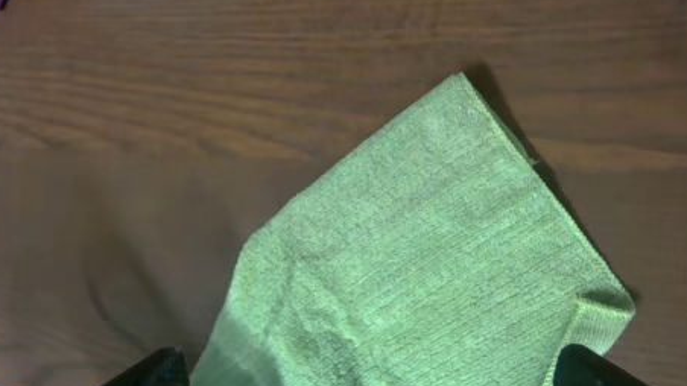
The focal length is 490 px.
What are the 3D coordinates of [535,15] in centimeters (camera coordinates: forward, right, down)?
(29.0, 11.5, -10.6)

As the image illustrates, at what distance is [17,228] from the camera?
0.46 metres

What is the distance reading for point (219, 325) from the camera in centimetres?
36.5

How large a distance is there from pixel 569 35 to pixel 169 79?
0.29 meters

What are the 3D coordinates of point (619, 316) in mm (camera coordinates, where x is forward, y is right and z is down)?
(266, 154, 69)

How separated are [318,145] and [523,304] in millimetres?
170

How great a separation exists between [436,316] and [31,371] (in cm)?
38.1

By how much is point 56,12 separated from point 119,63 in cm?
9.2

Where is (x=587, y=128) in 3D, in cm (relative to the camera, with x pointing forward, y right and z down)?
(27.8, 14.0, -3.7)

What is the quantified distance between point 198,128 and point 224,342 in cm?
16.3

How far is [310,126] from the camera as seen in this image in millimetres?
348

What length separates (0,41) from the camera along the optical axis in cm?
48.0

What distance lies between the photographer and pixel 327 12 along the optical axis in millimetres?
345

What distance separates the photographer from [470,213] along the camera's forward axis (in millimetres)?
302

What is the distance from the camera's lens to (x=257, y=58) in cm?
36.6

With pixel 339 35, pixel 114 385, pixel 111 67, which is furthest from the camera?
pixel 111 67

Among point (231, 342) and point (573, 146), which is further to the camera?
point (231, 342)

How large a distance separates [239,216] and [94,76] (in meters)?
0.19

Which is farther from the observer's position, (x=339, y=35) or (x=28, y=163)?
(x=28, y=163)

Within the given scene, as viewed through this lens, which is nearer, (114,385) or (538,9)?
(114,385)

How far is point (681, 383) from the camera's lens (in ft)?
0.84

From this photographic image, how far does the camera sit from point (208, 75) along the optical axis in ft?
1.26

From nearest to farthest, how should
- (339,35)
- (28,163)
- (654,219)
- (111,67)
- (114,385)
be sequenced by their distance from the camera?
(114,385)
(654,219)
(339,35)
(111,67)
(28,163)
